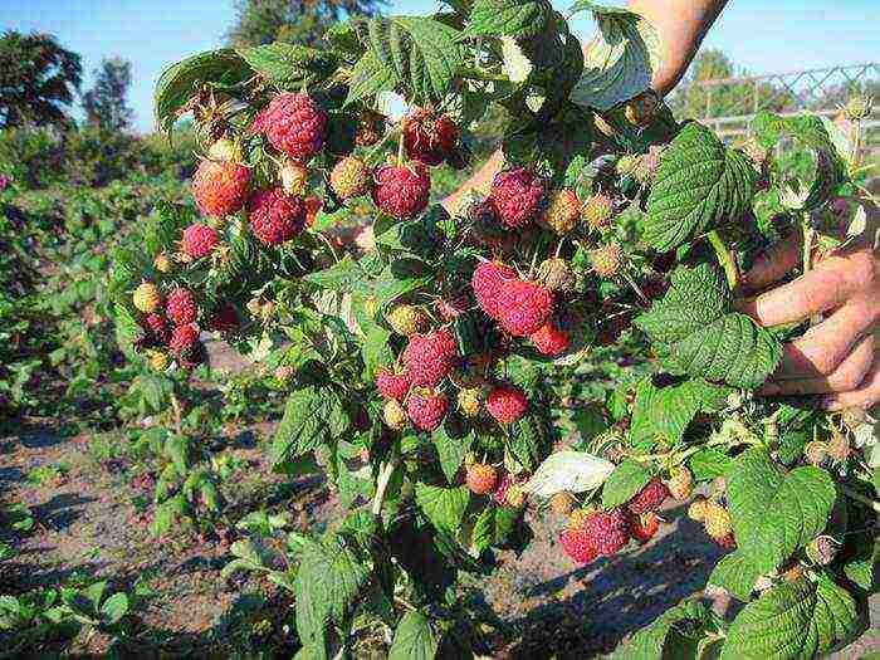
the green serrated leaf at (697, 189)–the raspberry leaf at (708, 331) distance	7 cm
the ripe red raspberry at (293, 126)–the point at (489, 478) distance	27 cm
the point at (811, 236)–the point at (605, 539) distance	18 cm
distance camera to the raspberry leaf at (708, 331)	50 cm
the ripe red raspberry at (293, 126) observed depth	44 cm
farther target (the point at (489, 478), the green serrated leaf at (697, 189))	the point at (489, 478)
